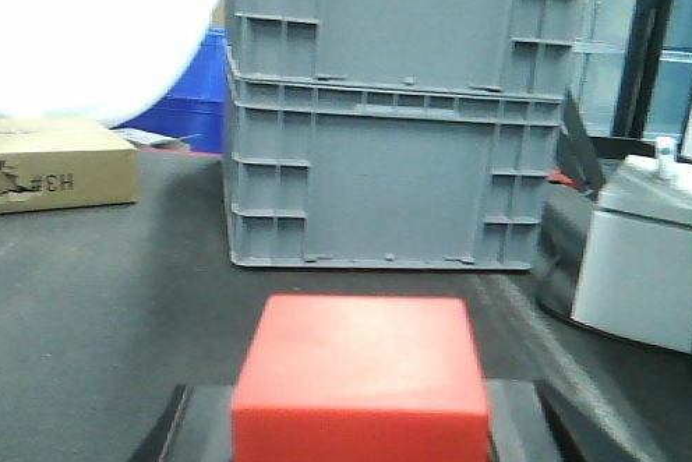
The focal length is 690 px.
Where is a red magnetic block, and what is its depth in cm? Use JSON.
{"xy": [360, 411], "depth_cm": 8.6}
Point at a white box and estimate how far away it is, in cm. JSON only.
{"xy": [646, 263], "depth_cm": 70.1}
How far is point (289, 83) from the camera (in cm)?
76.3
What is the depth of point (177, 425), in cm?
10.3
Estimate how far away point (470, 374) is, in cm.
9.4
